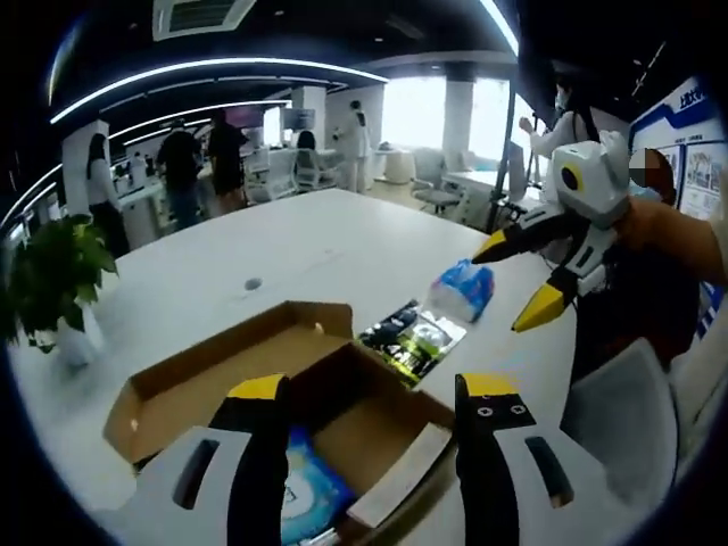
Along the camera's viewing axis, the brown cardboard shoe box at 375,427 is 23.9 centimetres out.
The green-black packet at 412,338 lies at roughly 36.5 centimetres from the camera.
The distance from the camera to the surface at 485,135 is 370.2 centimetres.
Straight-line distance, the brown cardboard shoe box at 375,427 to the green-black packet at 412,338: 15.9 centimetres.
By my estimate, the surface at 280,236 is 68.4 centimetres from the camera.
From where the picture was taken, the surface at 454,344 is about 35.7 centimetres away.
Between the surface at 418,419 and the surface at 474,188, the one that lies farther from the camera is the surface at 474,188.
Between the surface at 237,193 and the surface at 477,338, the one that lies farther from the camera is the surface at 237,193.
